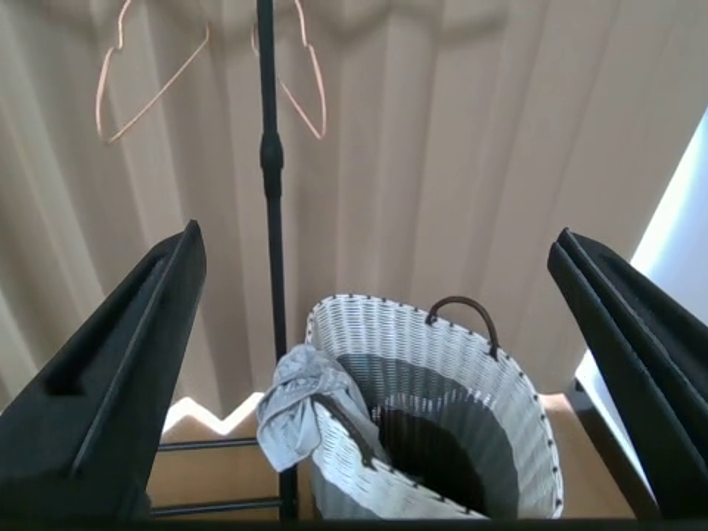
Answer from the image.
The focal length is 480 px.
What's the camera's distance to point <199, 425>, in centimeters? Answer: about 124.3 cm
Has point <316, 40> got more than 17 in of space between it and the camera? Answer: yes
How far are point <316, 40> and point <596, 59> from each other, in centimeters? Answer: about 49.0 cm
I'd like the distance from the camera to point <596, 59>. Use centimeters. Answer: about 83.1 cm
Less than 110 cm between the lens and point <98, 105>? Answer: yes
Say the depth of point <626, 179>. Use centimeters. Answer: about 99.5 cm
